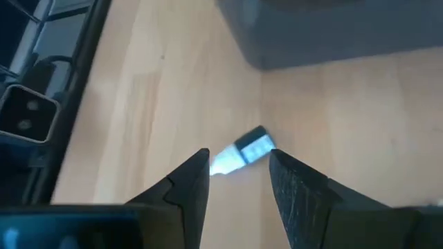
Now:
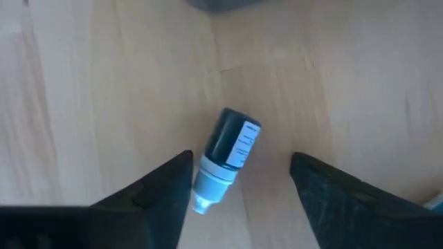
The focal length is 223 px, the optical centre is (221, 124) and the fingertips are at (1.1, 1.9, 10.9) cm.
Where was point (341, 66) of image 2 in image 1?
[344, 111]
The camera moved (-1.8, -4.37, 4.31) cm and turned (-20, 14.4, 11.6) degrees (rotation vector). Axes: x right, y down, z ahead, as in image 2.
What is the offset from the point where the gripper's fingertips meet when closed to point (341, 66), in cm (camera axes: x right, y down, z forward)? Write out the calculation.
Same point in image 1: (344, 111)
Lens distortion: small
With the camera's turn undone = (344, 111) rotated by (20, -14.4, -11.6) degrees = (274, 14)
Shift in x = 274 − 341 = -67 px
Pixels from centre = 274 − 221 = 53 px
Depth = (focal length × move right − pixels from centre × move ahead) / shift = (223 × (-1.8) − 53 × 4.31) / (-67) = (-401.4 − 228.43) / (-67) = -629.83 / (-67) = 9.4 cm
Right of the camera = (x − centre x) × depth / focal length = (341 − 221) × 9.4 / 223 = 5.1 cm
Down from the camera = (y − centre y) × depth / focal length = (66 − 124) × 9.4 / 223 = -2.4 cm
Offset = (right, down, depth) − fingertips = (5.1, -2.4, 9.4) − (1.1, 1.9, 10.9) = (4.0, -4.3, -1.5) cm
Would the fingertips close on that exact spot? no
